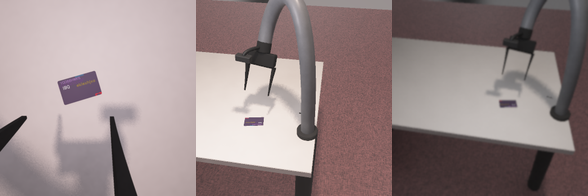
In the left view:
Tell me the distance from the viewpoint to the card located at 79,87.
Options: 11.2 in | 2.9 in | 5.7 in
11.2 in
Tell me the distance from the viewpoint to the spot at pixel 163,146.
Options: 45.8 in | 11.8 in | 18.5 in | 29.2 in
11.8 in
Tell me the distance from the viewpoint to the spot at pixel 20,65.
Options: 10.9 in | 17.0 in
10.9 in
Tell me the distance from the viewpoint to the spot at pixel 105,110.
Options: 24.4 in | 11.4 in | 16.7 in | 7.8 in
11.4 in
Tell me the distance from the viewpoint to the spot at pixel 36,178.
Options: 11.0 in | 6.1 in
11.0 in
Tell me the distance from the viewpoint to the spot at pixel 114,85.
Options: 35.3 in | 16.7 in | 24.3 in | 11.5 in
11.5 in
